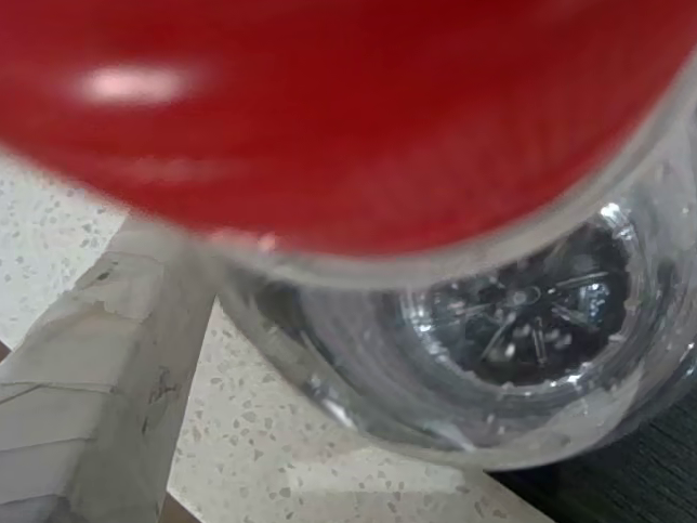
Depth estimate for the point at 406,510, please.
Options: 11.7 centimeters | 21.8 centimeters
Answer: 21.8 centimeters
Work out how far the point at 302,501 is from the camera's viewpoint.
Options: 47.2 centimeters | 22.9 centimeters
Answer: 22.9 centimeters
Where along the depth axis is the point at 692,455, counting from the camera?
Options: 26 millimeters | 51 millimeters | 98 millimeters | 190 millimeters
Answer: 190 millimeters
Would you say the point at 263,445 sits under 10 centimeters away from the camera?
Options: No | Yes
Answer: No
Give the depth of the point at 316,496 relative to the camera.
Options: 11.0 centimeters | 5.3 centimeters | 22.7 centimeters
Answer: 22.7 centimeters
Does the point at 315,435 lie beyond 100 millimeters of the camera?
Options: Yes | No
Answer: Yes
